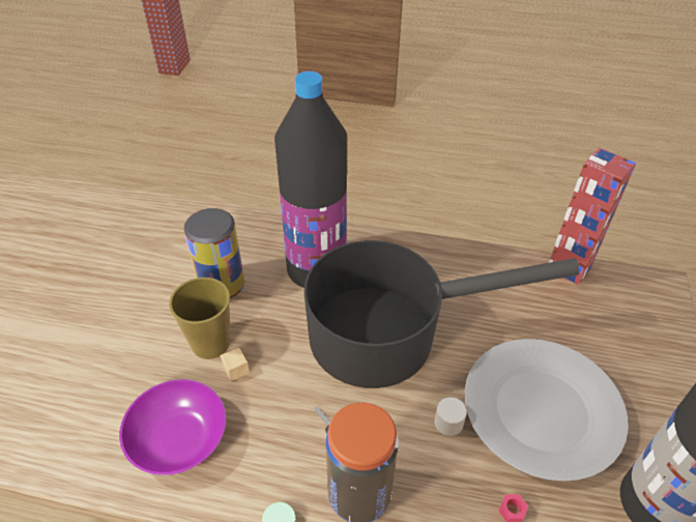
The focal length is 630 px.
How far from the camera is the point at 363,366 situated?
74.8 centimetres

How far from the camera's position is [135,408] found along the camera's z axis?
2.402ft

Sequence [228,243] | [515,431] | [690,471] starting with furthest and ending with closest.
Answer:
[228,243], [515,431], [690,471]

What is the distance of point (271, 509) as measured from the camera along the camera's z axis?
0.67m

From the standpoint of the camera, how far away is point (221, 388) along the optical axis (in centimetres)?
78.3

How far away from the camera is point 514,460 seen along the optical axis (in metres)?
0.70

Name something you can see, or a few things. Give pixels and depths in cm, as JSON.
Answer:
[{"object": "cup", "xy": [202, 307], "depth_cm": 81.6}, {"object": "plate", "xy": [546, 409], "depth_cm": 76.3}, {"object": "box", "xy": [591, 209], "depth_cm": 81.5}, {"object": "bowl", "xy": [172, 427], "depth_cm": 74.2}]

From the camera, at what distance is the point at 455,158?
2287 millimetres

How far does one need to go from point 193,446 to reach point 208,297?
7.37 inches

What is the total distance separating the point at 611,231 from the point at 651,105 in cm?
81.6

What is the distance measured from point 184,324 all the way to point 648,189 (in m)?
1.92

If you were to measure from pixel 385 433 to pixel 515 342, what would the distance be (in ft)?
0.96

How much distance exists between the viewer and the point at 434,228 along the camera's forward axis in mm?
2038

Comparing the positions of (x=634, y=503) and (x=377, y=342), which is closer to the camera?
(x=634, y=503)

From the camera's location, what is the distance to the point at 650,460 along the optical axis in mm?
625

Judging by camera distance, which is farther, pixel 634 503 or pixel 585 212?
pixel 585 212

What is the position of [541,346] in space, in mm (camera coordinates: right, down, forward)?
(249, 110, 811)

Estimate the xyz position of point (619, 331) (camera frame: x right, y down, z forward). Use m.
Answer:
(0.365, 0.095, 0.848)
